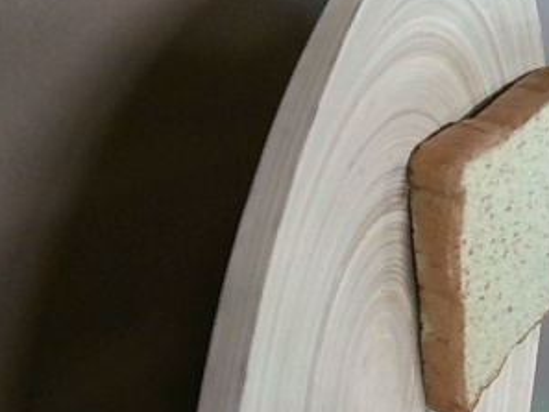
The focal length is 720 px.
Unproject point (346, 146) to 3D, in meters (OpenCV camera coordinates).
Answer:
(0.018, -0.015, 0.181)

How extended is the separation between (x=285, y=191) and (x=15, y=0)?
0.06 metres

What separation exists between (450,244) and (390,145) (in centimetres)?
4.1

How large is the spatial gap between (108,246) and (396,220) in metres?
0.10

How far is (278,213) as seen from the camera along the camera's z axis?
12.2 cm

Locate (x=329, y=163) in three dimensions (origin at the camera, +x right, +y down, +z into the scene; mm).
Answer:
(13, -10, 173)

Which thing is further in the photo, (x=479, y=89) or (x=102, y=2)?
(x=479, y=89)

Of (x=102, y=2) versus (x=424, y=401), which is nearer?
(x=102, y=2)

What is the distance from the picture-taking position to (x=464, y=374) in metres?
0.25

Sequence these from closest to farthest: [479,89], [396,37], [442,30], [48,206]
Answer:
[48,206] → [396,37] → [442,30] → [479,89]

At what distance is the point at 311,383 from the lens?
0.19m

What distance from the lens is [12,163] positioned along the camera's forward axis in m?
0.13

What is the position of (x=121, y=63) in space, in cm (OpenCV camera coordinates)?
(-3.1, -2.9, 15.0)

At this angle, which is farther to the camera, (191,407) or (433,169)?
(433,169)

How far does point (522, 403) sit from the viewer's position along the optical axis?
0.34m

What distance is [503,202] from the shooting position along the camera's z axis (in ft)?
0.79

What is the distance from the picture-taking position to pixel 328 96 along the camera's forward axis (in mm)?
137

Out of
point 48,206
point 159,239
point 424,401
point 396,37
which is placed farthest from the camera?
point 424,401

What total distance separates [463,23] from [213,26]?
3.47 inches

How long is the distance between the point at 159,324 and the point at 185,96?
2.10 inches

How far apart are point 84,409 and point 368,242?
9.8 centimetres

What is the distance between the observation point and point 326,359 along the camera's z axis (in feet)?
0.65

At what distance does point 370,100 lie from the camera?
187mm
